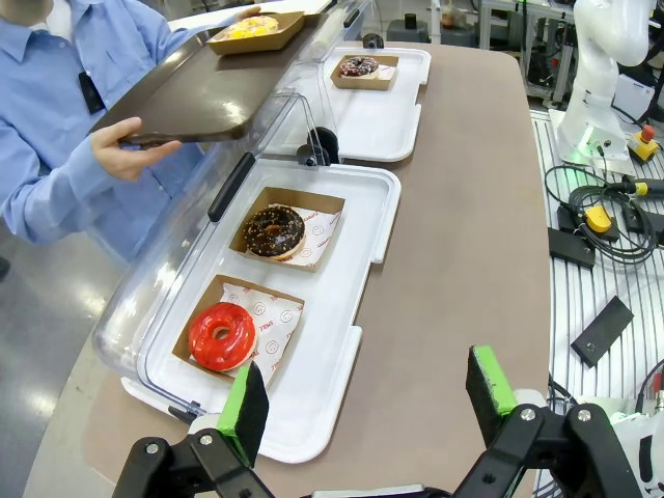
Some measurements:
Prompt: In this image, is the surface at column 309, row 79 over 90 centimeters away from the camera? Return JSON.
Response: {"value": false}

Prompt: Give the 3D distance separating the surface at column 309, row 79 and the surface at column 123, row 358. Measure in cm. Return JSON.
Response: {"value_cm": 45.9}

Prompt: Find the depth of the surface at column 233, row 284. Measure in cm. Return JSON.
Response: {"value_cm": 52.3}

